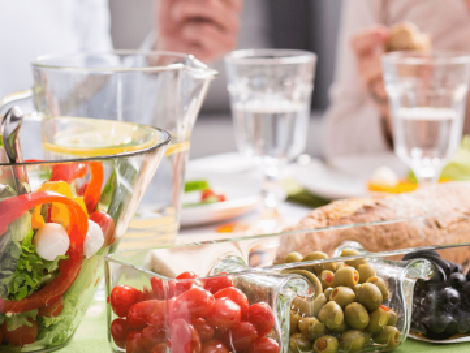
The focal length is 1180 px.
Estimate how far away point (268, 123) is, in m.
1.125
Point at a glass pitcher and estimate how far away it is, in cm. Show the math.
Position in the image: (134, 103)
Opposite edges: (72, 54), (181, 202)
Size in pixels = √((181 - 72)² + (202 - 54)²) = 184 px
Physical size ≈ 14.2 cm
Distance = focal length × physical size / size in pixels = 1180 × 14.2 / 184 = 91.1 cm
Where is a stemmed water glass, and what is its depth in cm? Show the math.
Position in the image: (270, 115)
Opposite edges: (270, 231), (271, 50)
Size in pixels = √((271 - 270)² + (231 - 50)²) = 181 px
Physical size ≈ 17.3 cm
Distance = focal length × physical size / size in pixels = 1180 × 17.3 / 181 = 112.8 cm
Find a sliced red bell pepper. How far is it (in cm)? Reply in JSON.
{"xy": [0, 227], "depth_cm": 73.4}
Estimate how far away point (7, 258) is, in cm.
74.1
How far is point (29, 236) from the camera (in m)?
0.742
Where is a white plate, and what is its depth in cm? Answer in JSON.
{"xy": [365, 166], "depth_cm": 138.1}
